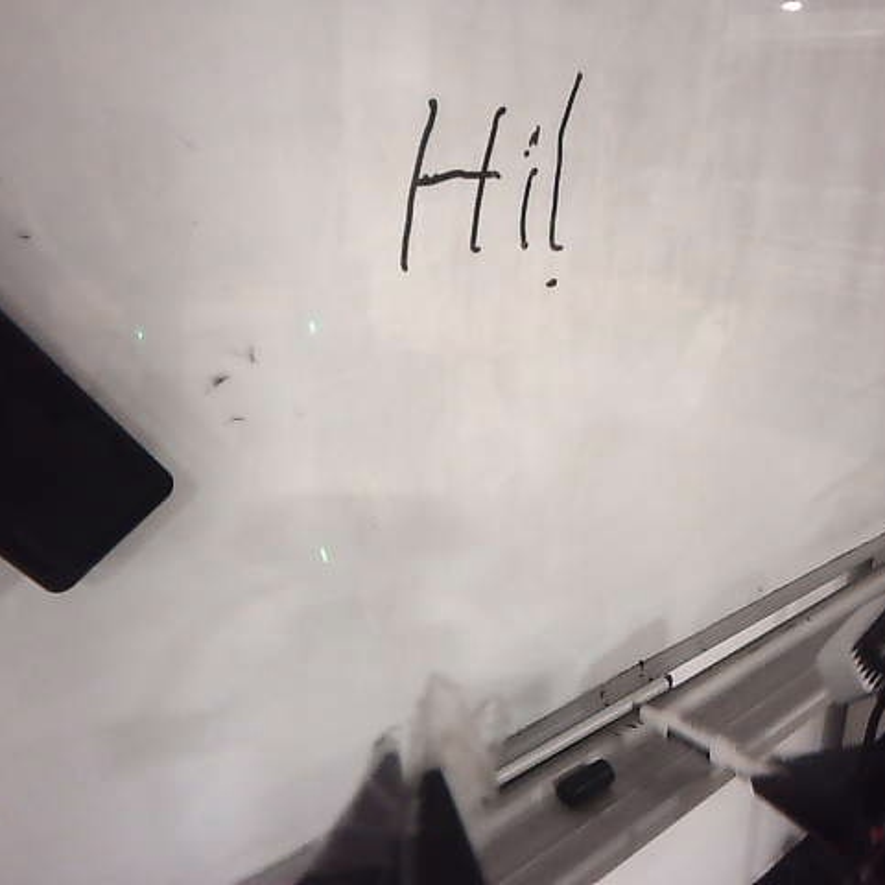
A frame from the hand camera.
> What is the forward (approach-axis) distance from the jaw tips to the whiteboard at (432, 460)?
25.0 centimeters.
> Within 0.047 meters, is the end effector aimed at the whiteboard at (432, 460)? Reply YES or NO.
NO.
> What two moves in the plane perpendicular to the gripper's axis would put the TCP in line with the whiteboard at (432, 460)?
1.7 centimeters left, 10.3 centimeters down.
